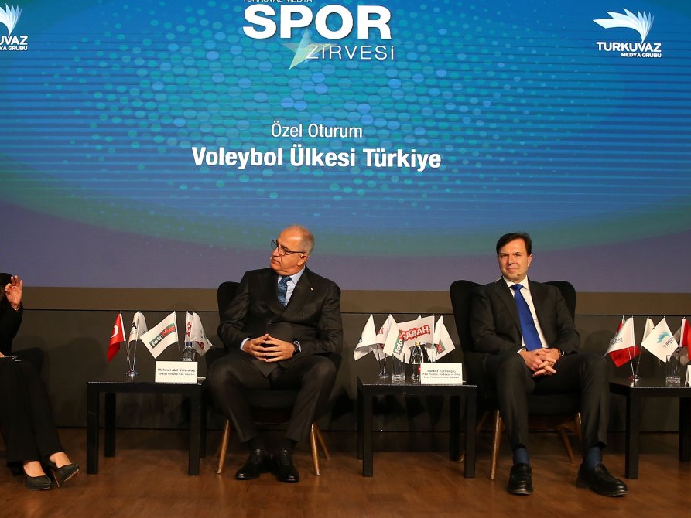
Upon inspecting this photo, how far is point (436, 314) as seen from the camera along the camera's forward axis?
18.0ft

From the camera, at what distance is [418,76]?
18.5ft

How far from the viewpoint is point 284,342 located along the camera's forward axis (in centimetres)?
435

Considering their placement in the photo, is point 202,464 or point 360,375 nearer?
point 202,464

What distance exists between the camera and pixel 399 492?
3.81 m

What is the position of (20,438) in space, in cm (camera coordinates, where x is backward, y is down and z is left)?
(-370, 77, 140)

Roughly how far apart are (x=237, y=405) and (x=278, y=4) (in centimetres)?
272

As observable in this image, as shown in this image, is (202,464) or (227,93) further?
(227,93)

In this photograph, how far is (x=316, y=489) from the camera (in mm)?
3831

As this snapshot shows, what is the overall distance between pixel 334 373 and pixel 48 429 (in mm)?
1352

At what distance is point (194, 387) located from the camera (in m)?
4.10

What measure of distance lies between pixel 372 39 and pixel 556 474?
287 cm

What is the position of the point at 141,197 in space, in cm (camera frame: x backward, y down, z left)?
(-550, -39, 128)

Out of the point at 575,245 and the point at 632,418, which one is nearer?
the point at 632,418

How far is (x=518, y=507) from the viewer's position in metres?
3.58

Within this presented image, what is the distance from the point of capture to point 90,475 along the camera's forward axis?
159 inches

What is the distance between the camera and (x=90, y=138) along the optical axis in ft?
18.0

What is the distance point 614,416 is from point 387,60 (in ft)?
8.62

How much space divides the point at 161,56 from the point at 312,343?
225 cm

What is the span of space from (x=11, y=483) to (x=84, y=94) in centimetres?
267

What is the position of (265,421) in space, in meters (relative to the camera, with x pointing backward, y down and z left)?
(-4.30, 0.80, 0.40)
